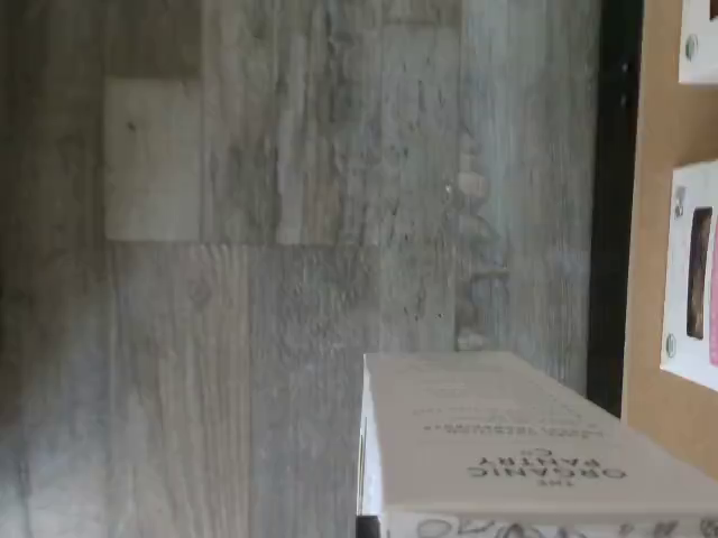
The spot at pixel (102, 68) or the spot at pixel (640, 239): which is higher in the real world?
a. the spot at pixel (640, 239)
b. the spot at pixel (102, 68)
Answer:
a. the spot at pixel (640, 239)
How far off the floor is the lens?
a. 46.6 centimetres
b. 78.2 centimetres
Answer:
a. 46.6 centimetres
